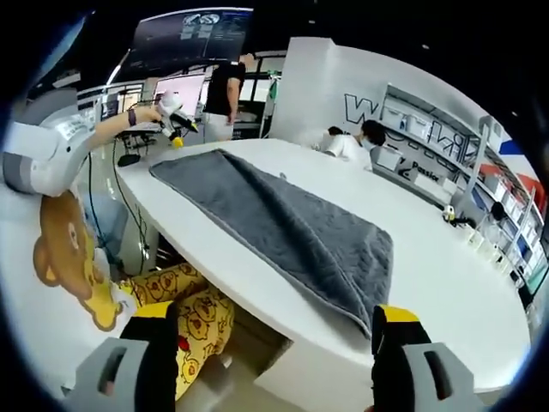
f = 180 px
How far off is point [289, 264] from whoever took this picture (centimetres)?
25.7
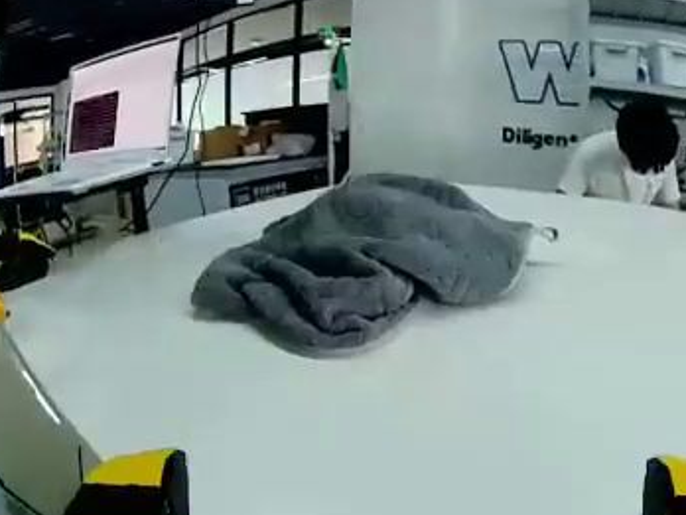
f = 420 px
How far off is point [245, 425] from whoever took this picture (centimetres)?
23.1
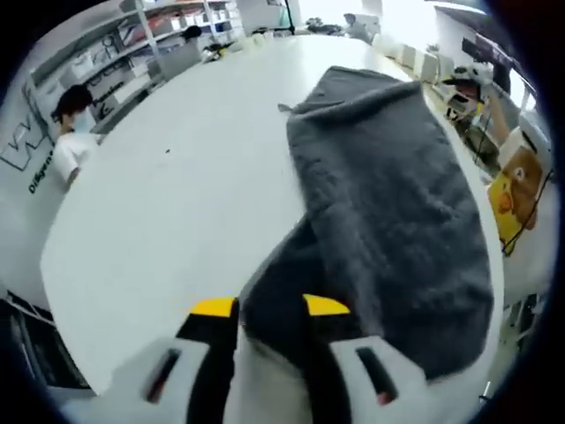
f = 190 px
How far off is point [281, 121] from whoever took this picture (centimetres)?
28.7
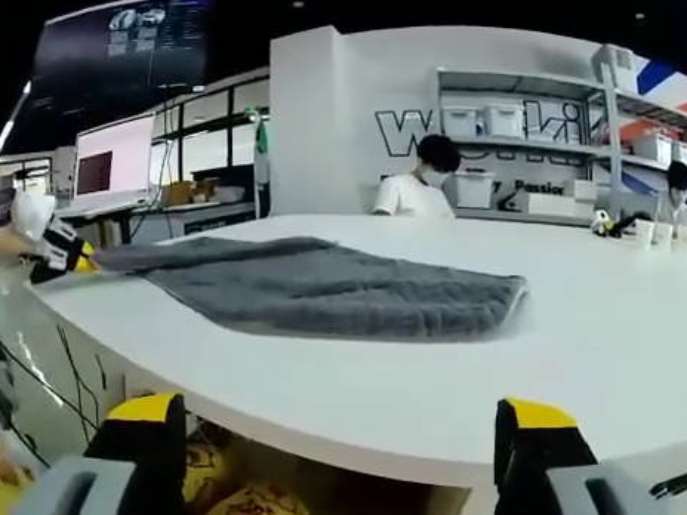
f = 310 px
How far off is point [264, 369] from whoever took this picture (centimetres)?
22.7
